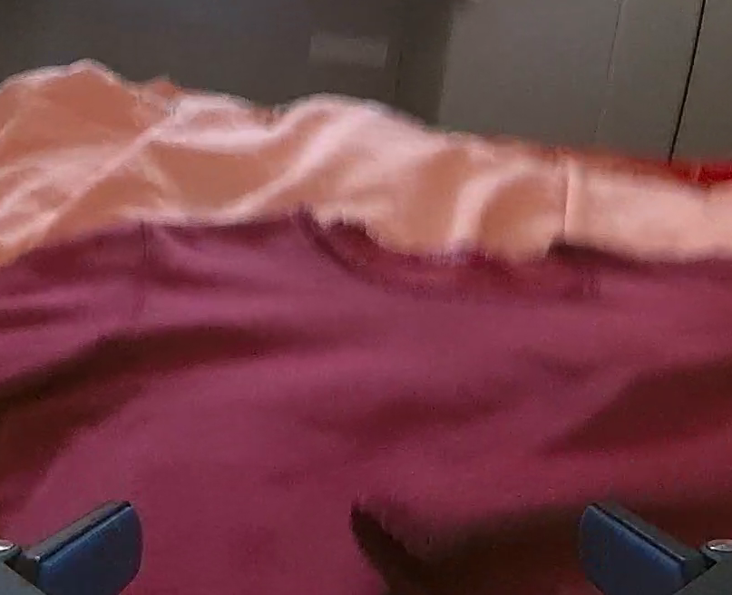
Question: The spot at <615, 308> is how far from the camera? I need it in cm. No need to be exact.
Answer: 37 centimetres.

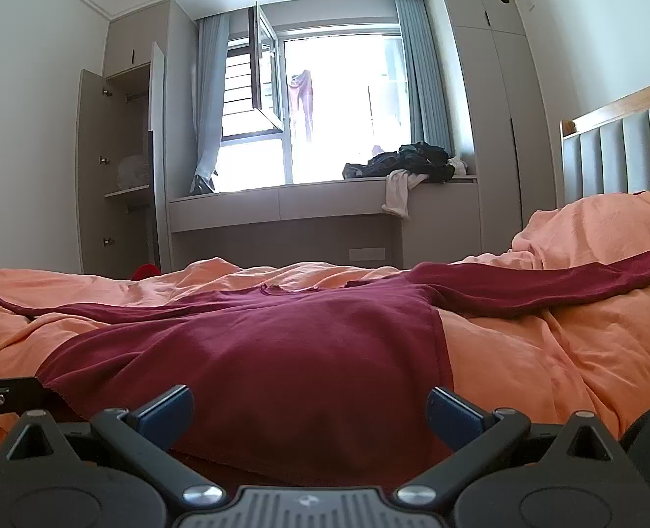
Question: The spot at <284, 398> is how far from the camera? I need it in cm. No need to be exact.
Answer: 23 centimetres.

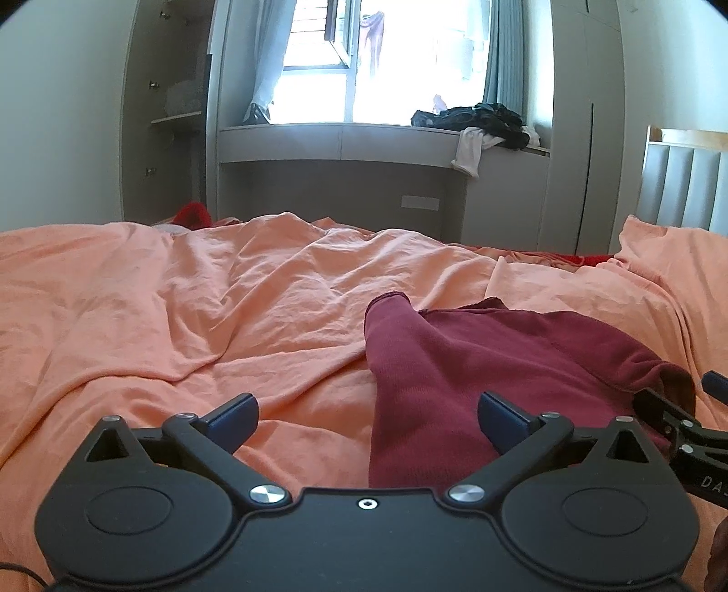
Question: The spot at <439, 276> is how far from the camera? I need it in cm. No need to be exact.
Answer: 54 centimetres.

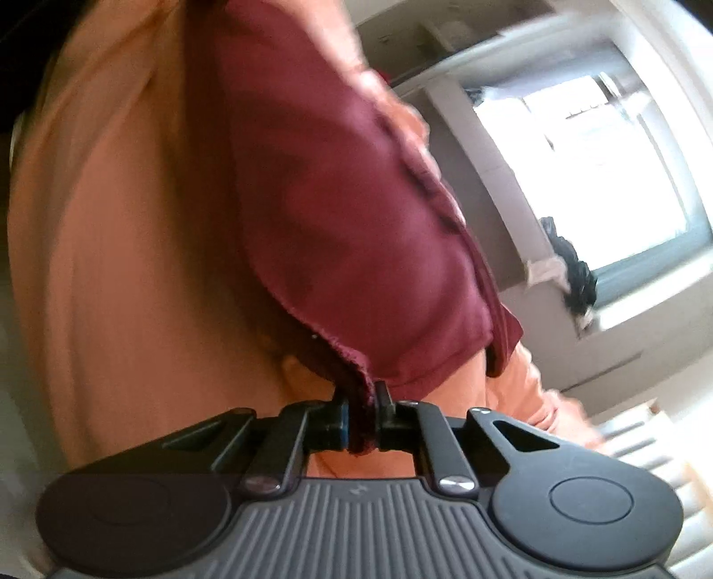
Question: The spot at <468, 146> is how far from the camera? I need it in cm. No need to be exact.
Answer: 171 centimetres.

